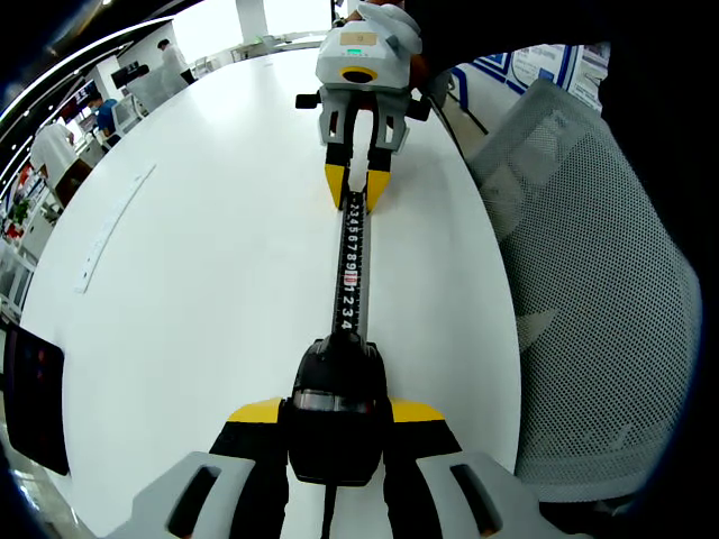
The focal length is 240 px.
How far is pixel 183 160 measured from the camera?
329mm

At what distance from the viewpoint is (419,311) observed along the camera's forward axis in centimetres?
19.5

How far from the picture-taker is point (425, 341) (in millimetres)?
183

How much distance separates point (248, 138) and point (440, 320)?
0.405 m

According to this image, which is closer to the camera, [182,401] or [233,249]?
[182,401]

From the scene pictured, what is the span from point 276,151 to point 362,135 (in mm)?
132

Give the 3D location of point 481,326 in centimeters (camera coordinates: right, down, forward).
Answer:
(11.9, 3.7, 18.7)

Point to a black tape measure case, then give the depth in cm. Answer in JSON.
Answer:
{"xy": [338, 408], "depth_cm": 8.6}

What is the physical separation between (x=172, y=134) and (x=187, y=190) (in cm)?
37.8

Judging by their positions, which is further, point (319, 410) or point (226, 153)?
point (226, 153)

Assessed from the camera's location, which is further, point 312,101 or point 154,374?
point 312,101

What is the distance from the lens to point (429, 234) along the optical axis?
0.753ft

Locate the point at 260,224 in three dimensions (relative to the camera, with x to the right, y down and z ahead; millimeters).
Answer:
(-94, -65, 240)

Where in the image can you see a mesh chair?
(595, 292)

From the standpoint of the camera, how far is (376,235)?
22.9 centimetres

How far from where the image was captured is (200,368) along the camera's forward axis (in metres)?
0.174

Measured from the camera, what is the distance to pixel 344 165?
216mm

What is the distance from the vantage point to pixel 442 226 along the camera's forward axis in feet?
0.768

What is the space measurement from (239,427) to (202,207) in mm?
286
